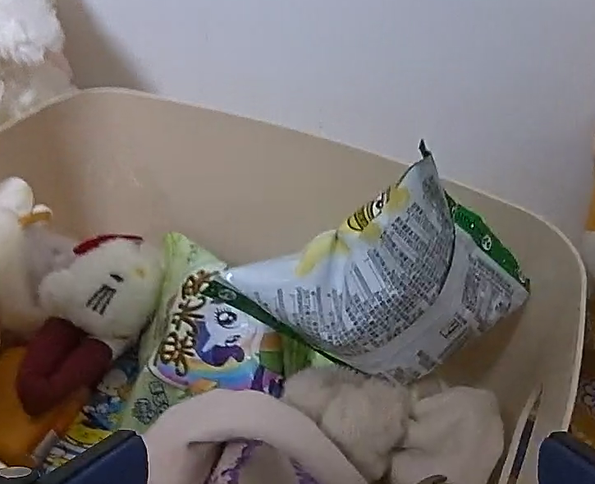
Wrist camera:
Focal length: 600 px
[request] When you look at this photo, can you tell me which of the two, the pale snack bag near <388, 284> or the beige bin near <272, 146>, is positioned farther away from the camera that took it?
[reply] the beige bin
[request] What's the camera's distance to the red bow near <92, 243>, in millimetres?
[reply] 302 millimetres
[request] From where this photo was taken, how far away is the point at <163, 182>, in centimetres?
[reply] 33.5 centimetres
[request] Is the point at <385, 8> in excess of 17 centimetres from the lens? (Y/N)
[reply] Y
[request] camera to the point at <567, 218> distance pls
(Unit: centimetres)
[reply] 34.5 centimetres
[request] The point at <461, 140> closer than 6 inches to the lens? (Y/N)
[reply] N
